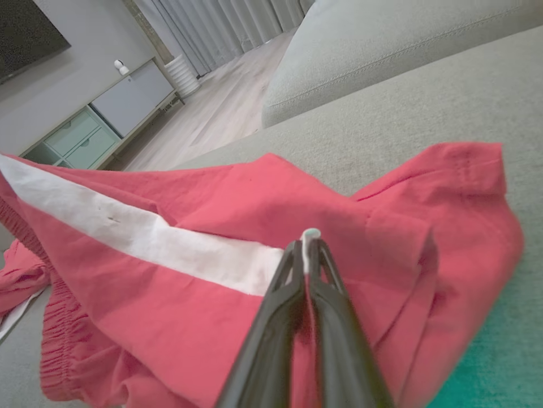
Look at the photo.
Give the depth of pixel 348,158 relative to the camera. (in cm)
=> 21.7 centimeters
Give the depth of pixel 207,346 relative to the camera. (in cm)
=> 11.7 centimeters
Give the depth of pixel 134,388 relative to the camera. (in cm)
=> 12.5 centimeters
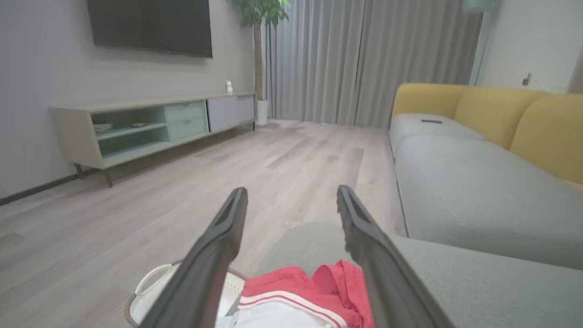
Give the depth of pixel 160,114 relative to the camera. (in cm)
=> 180.2 centimeters
Give the depth of pixel 399,83 relative to the camera. (in cm)
=> 345.0 centimeters
Give the depth of pixel 59,85 relative to the camera. (in cm)
=> 140.8 centimeters
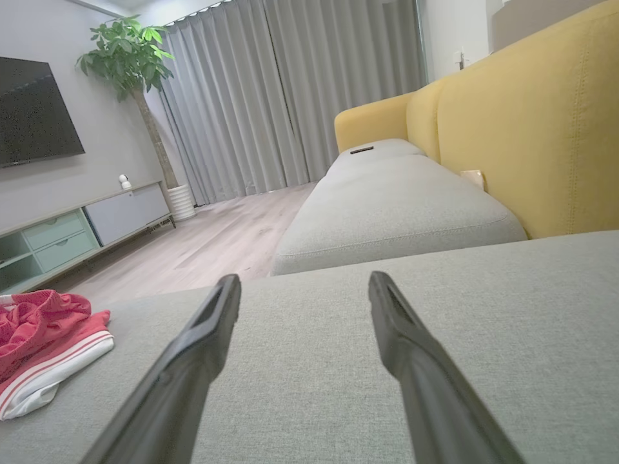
Give the depth of pixel 192,91 relative to the camera. (in cm)
=> 396.3 centimeters
Give the depth of pixel 245,182 relative to the camera. (in cm)
=> 422.6 centimeters
Give the depth of pixel 140,190 relative to the camera. (in cm)
=> 289.8 centimeters
